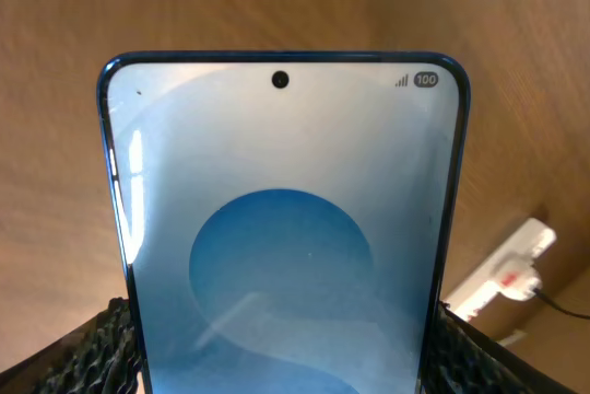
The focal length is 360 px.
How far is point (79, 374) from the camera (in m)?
0.07
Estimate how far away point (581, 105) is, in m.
0.38
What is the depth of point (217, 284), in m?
0.08
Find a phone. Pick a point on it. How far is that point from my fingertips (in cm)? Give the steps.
Where the fingertips would meet: pixel (286, 323), depth ~ 9.5 cm
Phone: pixel (283, 152), depth ~ 7.4 cm
Ahead = object depth - fingertip depth = 7.4 - 9.5 = -2.1 cm
Right of the fingertips ~ 0.0 cm
Down from the fingertips ~ -4.3 cm
Total distance = sqrt(ahead**2 + right**2 + down**2) = sqrt((-2.1)**2 + 0.0**2 + (-4.3)**2) = 4.8 cm
